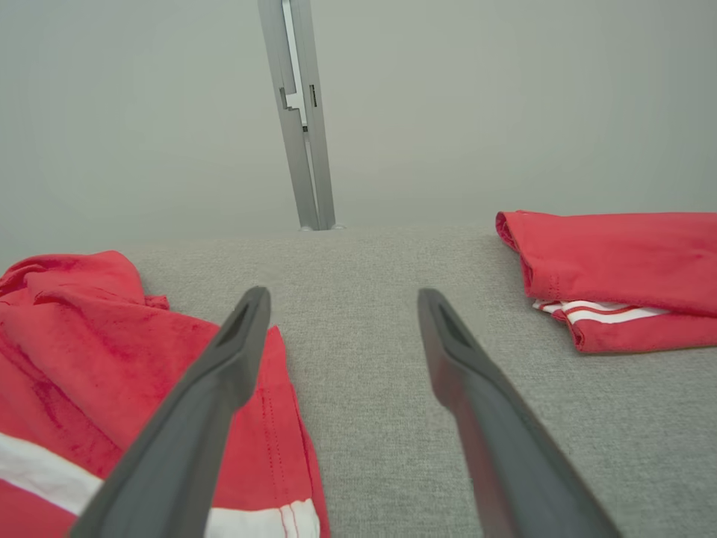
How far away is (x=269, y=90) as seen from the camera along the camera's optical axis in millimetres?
628

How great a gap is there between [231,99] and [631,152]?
28.08 inches

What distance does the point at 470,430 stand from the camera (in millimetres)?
74

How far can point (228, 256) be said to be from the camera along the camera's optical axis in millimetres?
395

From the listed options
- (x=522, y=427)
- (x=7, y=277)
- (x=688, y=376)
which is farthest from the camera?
(x=7, y=277)

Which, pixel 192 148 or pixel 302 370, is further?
pixel 192 148

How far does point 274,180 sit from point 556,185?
533 mm

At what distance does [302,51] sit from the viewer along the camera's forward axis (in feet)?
1.952

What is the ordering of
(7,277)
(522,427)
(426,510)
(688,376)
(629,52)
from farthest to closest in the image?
(629,52) → (7,277) → (688,376) → (426,510) → (522,427)

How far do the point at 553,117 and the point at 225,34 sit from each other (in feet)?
1.861

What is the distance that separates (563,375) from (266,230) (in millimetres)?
647

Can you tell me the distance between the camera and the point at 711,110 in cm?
63.3

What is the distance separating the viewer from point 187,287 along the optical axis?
336 millimetres

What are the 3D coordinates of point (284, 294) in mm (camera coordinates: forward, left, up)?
(314, 64, -22)

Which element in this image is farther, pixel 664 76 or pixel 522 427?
pixel 664 76

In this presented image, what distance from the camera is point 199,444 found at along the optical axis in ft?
0.202

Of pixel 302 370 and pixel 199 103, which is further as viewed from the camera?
pixel 199 103

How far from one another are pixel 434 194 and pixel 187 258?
0.486 m

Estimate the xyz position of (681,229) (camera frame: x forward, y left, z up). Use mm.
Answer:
(320, -269, 33)

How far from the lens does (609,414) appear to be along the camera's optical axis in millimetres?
206

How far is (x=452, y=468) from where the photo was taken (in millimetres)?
186

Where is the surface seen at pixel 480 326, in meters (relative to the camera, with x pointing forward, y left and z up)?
(0.267, -0.085, -0.041)

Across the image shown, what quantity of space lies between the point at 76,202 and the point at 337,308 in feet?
2.550
